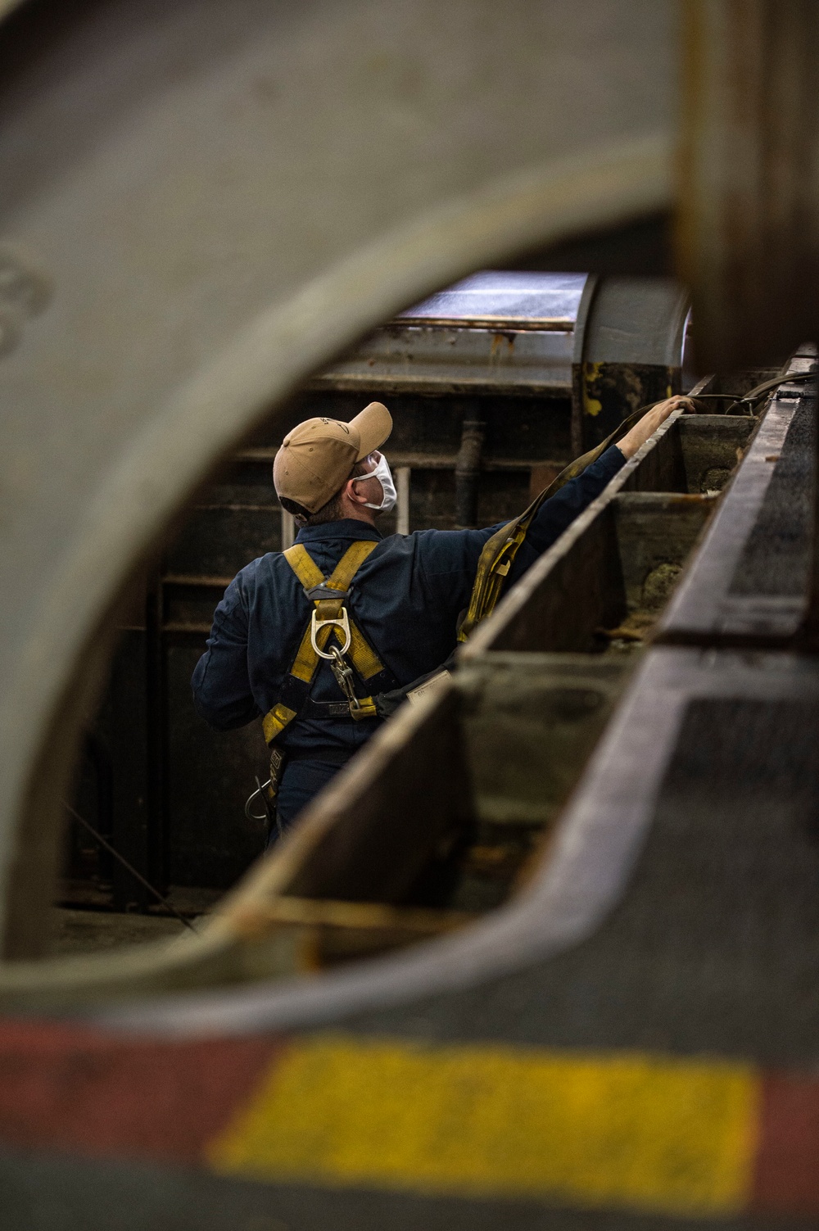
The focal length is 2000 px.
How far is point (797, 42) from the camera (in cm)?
188.5
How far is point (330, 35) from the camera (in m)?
1.94
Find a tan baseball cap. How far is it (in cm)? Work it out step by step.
Location: (327, 454)
Opposite edges: (276, 492), (386, 410)
Span in the image = √((386 − 276)² + (492 − 410)²) = 137 px
Physical span ≈ 25.5 cm
Distance from the camera = focal length × physical span ÷ span in the image = 2000 × 25.5 ÷ 137 = 372.3 cm
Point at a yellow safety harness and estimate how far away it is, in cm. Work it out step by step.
Location: (319, 643)
Opposite edges: (327, 714), (351, 545)
Span in the image = √((351 − 327)² + (714 − 545)²) = 171 px
Physical span ≈ 31.4 cm
Distance from the camera = focal length × physical span ÷ span in the image = 2000 × 31.4 ÷ 171 = 367.3 cm
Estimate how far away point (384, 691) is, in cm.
368.5
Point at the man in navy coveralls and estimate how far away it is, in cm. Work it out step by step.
Location: (381, 590)
Opposite edges: (210, 723), (680, 398)
Span in the image = √((680 − 210)² + (723 − 398)²) = 571 px
Physical span ≈ 105.1 cm
Distance from the camera = focal length × physical span ÷ span in the image = 2000 × 105.1 ÷ 571 = 368.1 cm
